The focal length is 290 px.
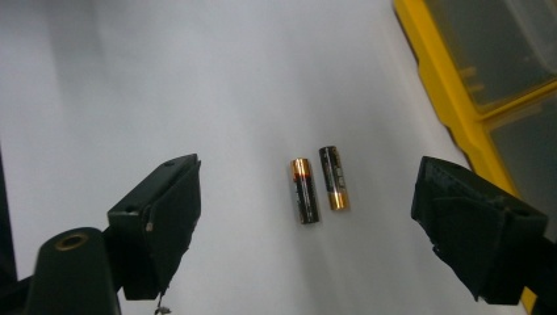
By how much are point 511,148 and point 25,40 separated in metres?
0.393

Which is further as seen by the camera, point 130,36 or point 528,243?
point 130,36

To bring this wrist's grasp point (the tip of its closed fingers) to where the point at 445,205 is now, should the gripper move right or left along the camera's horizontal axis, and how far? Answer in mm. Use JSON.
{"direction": "right", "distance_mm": 38}

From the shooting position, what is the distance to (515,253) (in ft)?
0.207

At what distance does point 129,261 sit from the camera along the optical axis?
0.066m

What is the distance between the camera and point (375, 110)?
245mm

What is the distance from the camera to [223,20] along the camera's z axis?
0.256 metres

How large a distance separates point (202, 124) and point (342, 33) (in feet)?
0.490

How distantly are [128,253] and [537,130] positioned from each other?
0.758ft

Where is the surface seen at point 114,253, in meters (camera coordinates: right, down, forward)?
(-0.038, 0.022, 0.066)

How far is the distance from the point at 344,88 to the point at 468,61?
0.093m

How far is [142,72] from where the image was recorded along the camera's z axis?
24.2 centimetres

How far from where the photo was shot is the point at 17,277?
0.205 m

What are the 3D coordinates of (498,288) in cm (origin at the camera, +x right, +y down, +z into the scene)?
(5.1, 3.1, 6.6)

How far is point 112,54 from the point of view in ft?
0.799

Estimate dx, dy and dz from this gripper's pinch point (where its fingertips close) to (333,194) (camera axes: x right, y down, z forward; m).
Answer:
(0.033, 0.022, 0.106)

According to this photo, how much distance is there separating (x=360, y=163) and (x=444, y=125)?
83mm

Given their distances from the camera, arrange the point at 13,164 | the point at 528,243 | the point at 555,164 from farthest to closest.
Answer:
the point at 13,164, the point at 555,164, the point at 528,243

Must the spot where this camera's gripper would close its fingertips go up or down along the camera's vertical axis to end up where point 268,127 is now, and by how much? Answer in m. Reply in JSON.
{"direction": "up", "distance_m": 0.031}

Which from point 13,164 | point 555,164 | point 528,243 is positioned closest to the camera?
point 528,243

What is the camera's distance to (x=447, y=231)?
0.260 ft

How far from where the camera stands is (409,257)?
0.220m

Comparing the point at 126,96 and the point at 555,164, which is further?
the point at 126,96

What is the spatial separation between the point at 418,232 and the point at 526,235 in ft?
0.585

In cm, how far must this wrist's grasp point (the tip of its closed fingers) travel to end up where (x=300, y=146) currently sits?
12.4

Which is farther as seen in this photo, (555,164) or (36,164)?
(36,164)

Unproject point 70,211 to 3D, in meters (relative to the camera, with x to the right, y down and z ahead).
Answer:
(-0.158, 0.042, 0.215)
